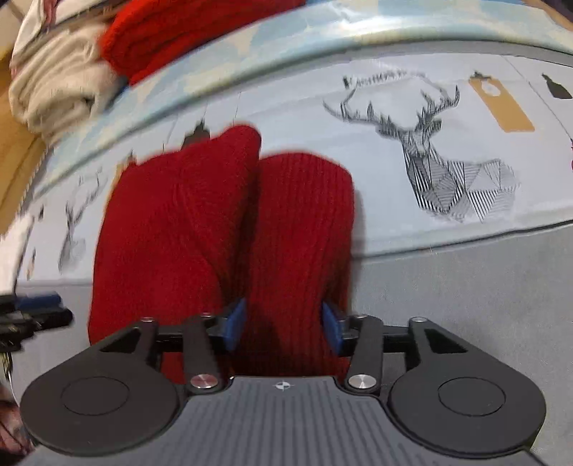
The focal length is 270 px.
Input: How far away does the point at column 434, row 184 sit from the point where this was shot in millimetres? Number only.
Output: 218
Input: Depth estimate for the point at column 484, row 211, please. Measure in millimetres. Number only.
Output: 191
Input: i need the depth for the point at column 54, row 243
Measure in millimetres. Number only.
Output: 439
Input: Judge whether the point at column 465, row 414 lies more than 80 mm away from the camera. (yes/no)
Output: No
Input: Camera-to-point at column 185, row 136 range in millimetres? Number only.
Output: 387
Input: is the camera less than 100 mm away from the point at column 419, row 339
(yes/no)
Output: Yes
